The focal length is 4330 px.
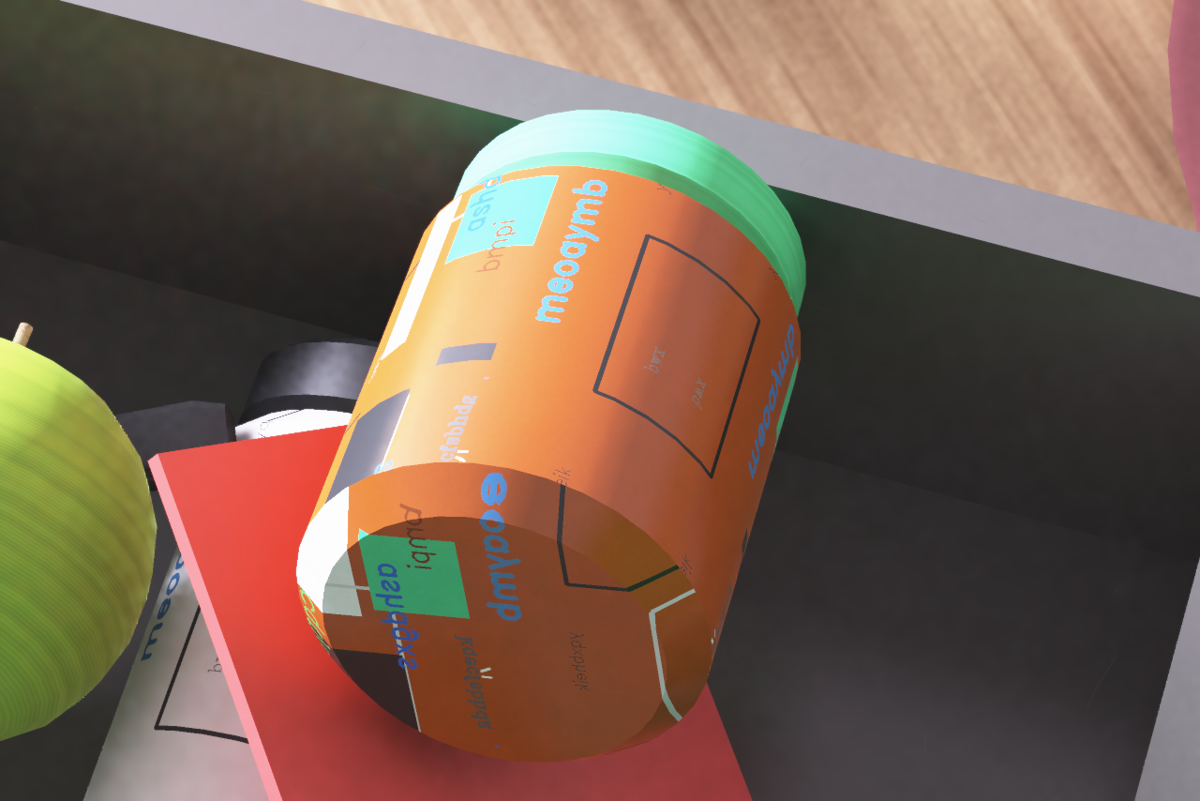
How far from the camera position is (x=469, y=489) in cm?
67.7

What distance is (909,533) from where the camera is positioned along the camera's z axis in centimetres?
85.0

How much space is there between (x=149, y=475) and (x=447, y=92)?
0.299 feet

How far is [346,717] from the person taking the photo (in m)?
0.725

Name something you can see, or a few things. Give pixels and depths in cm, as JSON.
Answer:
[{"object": "jar", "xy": [562, 442], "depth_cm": 68.2}]

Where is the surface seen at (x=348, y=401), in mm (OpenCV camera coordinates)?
(-46, 0, 790)

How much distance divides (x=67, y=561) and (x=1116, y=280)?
185mm

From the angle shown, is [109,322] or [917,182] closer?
[917,182]

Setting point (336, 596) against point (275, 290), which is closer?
point (336, 596)

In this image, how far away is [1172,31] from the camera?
0.872 m

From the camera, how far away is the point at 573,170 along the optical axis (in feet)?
2.382

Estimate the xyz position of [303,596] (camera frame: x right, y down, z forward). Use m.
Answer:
(-0.049, 0.032, 0.708)

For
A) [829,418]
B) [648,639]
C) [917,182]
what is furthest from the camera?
[829,418]

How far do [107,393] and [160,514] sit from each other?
29 millimetres

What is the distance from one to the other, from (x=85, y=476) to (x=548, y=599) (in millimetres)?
95

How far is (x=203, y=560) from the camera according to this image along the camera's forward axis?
720mm

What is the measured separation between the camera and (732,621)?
844mm

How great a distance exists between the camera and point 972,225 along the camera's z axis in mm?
747
